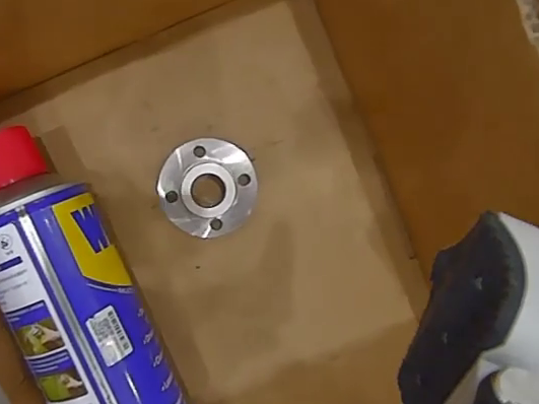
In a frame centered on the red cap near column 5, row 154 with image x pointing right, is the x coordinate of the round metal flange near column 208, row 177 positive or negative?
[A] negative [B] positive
[B]
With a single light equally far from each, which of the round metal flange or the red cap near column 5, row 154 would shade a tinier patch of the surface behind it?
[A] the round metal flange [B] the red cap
[B]
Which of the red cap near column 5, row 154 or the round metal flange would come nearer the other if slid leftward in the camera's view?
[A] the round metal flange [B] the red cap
[A]
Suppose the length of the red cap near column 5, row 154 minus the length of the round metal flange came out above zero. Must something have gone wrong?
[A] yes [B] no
[A]
